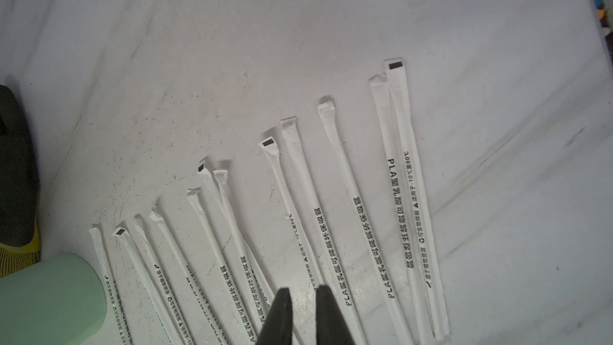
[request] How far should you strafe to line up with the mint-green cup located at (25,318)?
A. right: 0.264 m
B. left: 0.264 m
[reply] B. left: 0.264 m
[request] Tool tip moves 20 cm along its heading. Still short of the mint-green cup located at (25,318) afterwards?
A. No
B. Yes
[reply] A. No
